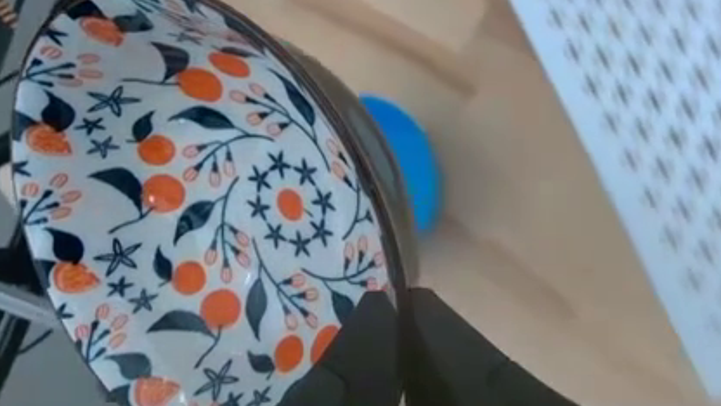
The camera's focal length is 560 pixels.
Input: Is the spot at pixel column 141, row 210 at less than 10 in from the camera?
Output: yes
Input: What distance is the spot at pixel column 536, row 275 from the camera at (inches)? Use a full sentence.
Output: Judging by eye, the spot at pixel column 536, row 275 is 14.1 in from the camera.
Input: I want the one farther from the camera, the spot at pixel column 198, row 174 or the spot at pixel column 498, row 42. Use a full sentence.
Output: Of the pair the spot at pixel column 198, row 174 and the spot at pixel column 498, row 42, the one farther out is the spot at pixel column 498, row 42.
